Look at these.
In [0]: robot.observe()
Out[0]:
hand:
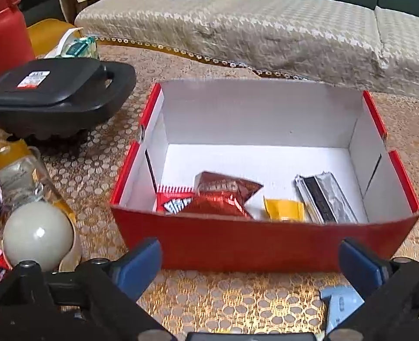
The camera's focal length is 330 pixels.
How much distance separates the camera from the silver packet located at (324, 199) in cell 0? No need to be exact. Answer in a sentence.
Judging by eye, the silver packet located at (324, 199) in cell 0 is 37 cm from the camera.
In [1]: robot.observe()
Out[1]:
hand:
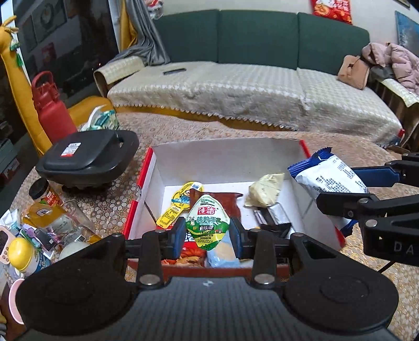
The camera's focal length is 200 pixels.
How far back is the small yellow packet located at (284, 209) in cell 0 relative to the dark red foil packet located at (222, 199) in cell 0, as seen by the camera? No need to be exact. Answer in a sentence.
The front-to-back separation from the dark red foil packet located at (222, 199) in cell 0 back to the small yellow packet located at (284, 209) in cell 0 is 6 cm.
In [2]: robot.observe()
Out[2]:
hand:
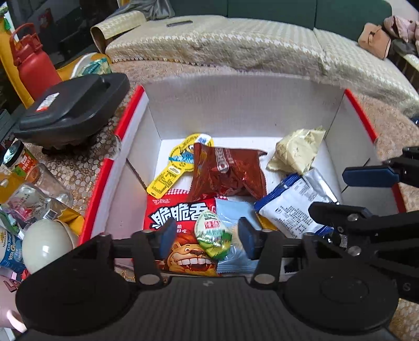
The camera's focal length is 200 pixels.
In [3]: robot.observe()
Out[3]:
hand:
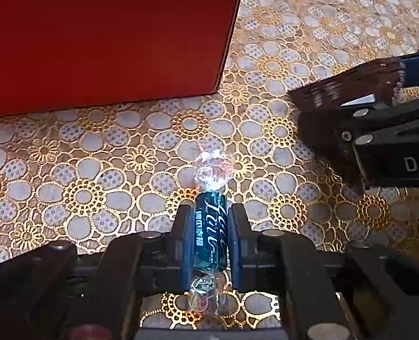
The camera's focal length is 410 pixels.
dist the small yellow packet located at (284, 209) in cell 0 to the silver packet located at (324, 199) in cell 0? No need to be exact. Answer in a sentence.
The Euclidean distance from the small yellow packet located at (284, 209) in cell 0 to the silver packet located at (324, 199) in cell 0 measures 5 cm.
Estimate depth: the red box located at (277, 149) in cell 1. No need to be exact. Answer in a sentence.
The distance from the camera to the red box located at (277, 149) in cell 1 is 34 cm.
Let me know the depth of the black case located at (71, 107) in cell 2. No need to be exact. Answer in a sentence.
Seen from the camera, the black case located at (71, 107) in cell 2 lies at a depth of 24 cm.
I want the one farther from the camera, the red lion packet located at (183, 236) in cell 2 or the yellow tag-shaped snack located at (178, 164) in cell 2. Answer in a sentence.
Seen from the camera, of the red lion packet located at (183, 236) in cell 2 and the yellow tag-shaped snack located at (178, 164) in cell 2 the further one is the yellow tag-shaped snack.
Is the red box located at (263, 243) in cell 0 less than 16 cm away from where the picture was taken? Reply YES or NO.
NO
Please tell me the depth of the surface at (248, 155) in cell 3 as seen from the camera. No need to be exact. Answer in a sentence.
Looking through the camera, the surface at (248, 155) in cell 3 is about 21 cm away.
